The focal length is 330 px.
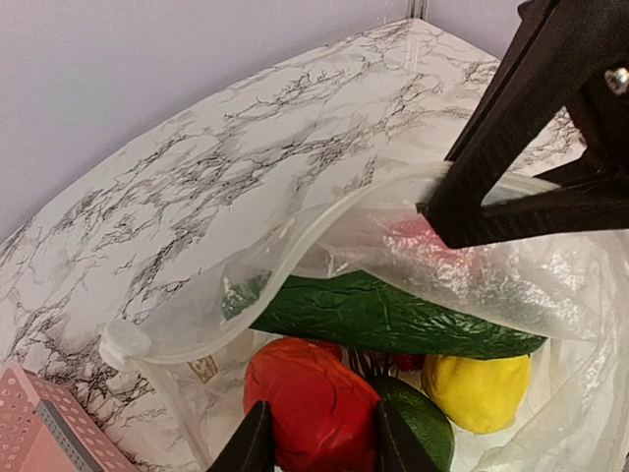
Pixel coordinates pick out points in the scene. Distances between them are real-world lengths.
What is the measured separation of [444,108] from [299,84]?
0.216 meters

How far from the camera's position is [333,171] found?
1.200 ft

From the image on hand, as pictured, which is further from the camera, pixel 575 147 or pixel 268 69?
pixel 268 69

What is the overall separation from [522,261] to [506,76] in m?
0.054

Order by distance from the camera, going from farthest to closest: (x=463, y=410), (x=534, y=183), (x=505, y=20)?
(x=505, y=20), (x=463, y=410), (x=534, y=183)

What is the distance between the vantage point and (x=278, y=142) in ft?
1.302

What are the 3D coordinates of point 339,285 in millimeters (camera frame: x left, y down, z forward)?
(-8, 19, 145)

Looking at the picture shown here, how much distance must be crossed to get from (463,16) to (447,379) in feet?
2.168

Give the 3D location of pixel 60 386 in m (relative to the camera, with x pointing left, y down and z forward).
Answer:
(0.267, 0.148, 0.245)

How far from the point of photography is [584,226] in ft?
0.232

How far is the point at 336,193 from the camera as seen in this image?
0.350 meters

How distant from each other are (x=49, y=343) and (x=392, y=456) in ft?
1.328

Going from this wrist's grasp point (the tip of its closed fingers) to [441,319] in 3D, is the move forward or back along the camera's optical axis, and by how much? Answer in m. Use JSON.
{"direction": "forward", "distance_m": 0.042}

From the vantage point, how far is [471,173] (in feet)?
0.250

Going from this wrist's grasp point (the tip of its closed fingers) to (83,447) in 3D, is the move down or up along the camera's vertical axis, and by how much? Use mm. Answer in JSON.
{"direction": "down", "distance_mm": 97}

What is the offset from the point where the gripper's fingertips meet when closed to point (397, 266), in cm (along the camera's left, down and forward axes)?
(-2.2, -4.6, 0.3)

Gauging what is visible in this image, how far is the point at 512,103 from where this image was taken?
6.2cm

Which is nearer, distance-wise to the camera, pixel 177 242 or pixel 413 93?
pixel 177 242

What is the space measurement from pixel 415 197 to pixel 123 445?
1.065 ft

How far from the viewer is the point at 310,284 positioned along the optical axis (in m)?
0.148

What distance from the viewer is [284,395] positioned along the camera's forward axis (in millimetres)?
87

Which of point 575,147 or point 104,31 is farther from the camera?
point 575,147

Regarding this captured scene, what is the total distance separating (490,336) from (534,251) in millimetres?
64

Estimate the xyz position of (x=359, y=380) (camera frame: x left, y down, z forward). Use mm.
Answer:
(-12, 42, 95)

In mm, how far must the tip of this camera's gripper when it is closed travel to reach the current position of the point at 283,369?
19

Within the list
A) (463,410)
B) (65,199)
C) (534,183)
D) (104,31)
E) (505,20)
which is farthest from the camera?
(505,20)

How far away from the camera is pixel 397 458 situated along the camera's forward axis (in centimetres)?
6.2
